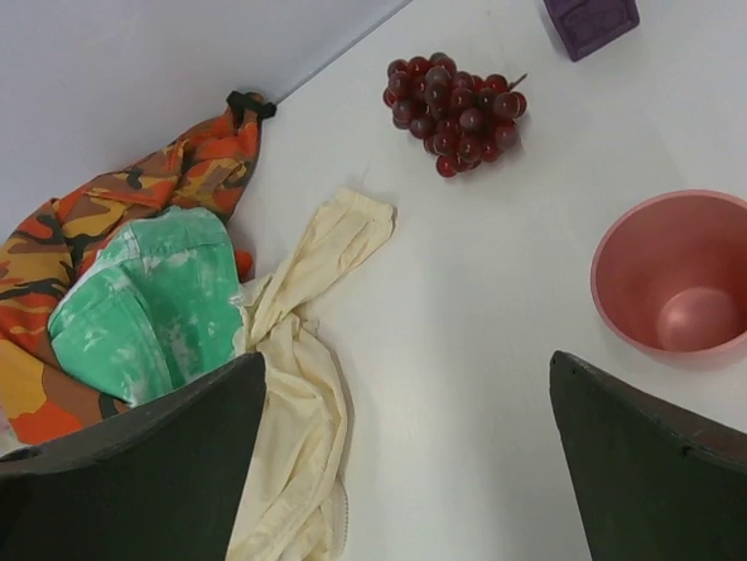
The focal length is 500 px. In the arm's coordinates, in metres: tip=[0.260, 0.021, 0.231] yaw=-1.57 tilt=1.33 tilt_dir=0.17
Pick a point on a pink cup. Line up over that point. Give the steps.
Pink cup: at (688, 272)
Where the gripper would land: (604, 436)
Error right in the image ≈ 0.069 m
Error up in the image ≈ 0.081 m
Image right, in the arm's axes = (cos(yaw), sin(yaw)) = (cos(-1.57), sin(-1.57)) = (0.001, -1.000)
Image up, in the arm's axes = (-sin(yaw), cos(yaw)) = (1.000, 0.001)
Move = error right * image right + error up * image up = 0.069 * (0.001, -1.000) + 0.081 * (1.000, 0.001) = (0.081, -0.069) m
New position = tip + move = (0.260, 0.021) + (0.081, -0.069) = (0.341, -0.048) m
Distance to move = sqrt(0.081^2 + (-0.069)^2) = 0.106 m
Lined up before the move (within 0.02 m)? 0.106 >= 0.02, so no
